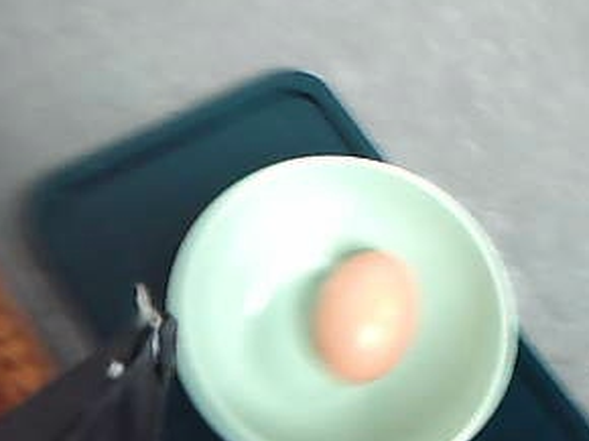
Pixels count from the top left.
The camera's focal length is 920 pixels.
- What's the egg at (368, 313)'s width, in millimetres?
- about 47 mm
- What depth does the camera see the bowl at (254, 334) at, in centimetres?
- about 41.0 cm
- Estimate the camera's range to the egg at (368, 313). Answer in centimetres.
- about 40.3 cm
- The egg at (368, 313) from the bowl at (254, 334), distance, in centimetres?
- about 5.2 cm
